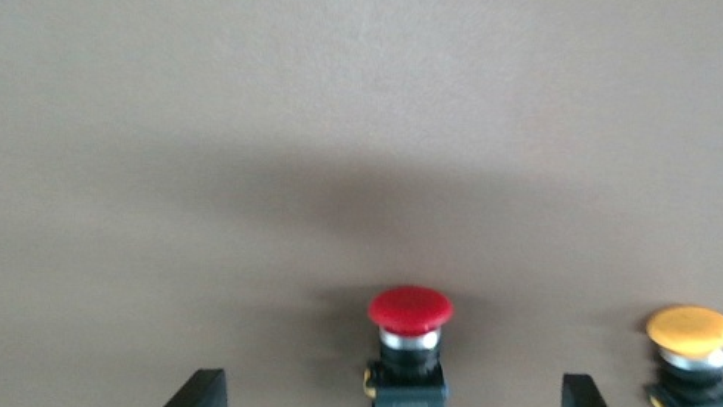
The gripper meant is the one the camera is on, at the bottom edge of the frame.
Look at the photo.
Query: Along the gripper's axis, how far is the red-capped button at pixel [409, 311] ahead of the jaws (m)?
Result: 0.100 m
